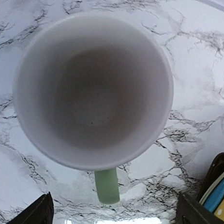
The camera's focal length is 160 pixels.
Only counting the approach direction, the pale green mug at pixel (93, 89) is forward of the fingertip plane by 10 cm.
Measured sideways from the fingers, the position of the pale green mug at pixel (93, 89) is 2 cm to the left.
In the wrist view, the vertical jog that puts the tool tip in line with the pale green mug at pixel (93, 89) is 5 cm up.
